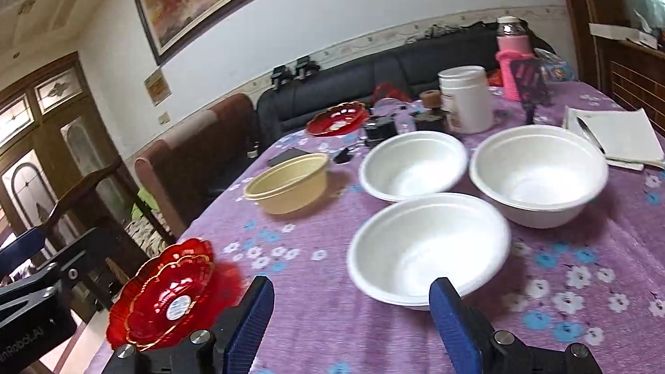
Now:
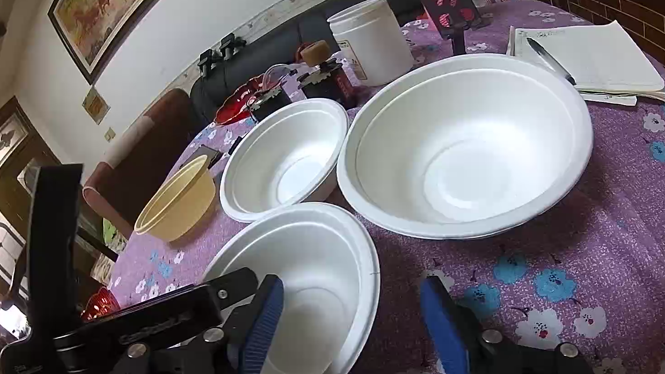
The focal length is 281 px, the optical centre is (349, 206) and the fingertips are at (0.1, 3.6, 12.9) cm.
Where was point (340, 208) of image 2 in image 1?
[474, 197]
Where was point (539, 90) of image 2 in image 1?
[582, 153]
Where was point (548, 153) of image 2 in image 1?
[583, 189]
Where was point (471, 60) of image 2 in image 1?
[545, 129]
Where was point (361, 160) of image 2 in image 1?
[483, 174]
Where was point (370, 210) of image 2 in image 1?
[500, 198]
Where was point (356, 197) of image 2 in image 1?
[490, 190]
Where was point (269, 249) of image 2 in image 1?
[413, 219]
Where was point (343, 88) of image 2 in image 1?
[446, 129]
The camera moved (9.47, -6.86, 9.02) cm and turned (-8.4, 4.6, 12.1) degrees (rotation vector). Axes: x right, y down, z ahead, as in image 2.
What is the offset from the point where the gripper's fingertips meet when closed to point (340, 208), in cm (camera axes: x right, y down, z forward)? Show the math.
Match in image 1: (474, 197)
Lens distortion: too large to triangulate
Depth by eye ≈ 15.8 cm
Right of the camera = (x - centre x) * depth / focal length = (340 - 349) * 15.8 / 281 = -0.5 cm
Down from the camera = (y - centre y) * depth / focal length = (208 - 206) * 15.8 / 281 = 0.1 cm
From the fingertips = (right, down, depth) - fingertips = (-0.5, 0.1, 15.8) - (0.1, 3.6, 12.9) = (-0.6, -3.5, 2.9) cm
Between the fingers? no
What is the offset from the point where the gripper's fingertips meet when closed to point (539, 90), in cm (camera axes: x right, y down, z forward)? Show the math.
Match in image 1: (582, 153)
Lens distortion: too large to triangulate
Depth by eye ≈ 13.8 cm
Right of the camera ≈ 12.2 cm
Down from the camera ≈ -7.5 cm
From the fingertips = (right, down, depth) - fingertips = (12.2, -7.5, 13.8) - (0.1, 3.6, 12.9) = (12.1, -11.1, 0.9) cm
Between the fingers? no
